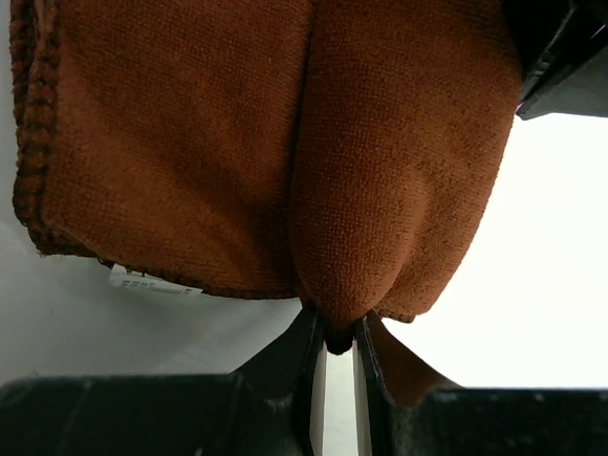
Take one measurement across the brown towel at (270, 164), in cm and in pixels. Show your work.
Physical span: about 12.9 cm
Endpoints: (18, 164), (498, 164)
Apparent span = 498 - 18 = 480 px
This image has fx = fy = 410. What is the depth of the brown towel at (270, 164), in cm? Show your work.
Depth = focal length * physical span / apparent span = 410 * 12.9 / 480 = 11.0 cm
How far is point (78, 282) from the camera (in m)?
0.118
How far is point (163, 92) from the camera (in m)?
0.104
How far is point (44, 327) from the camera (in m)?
0.116
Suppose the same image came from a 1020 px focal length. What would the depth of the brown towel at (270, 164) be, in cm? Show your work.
Depth = focal length * physical span / apparent span = 1020 * 12.9 / 480 = 27.4 cm
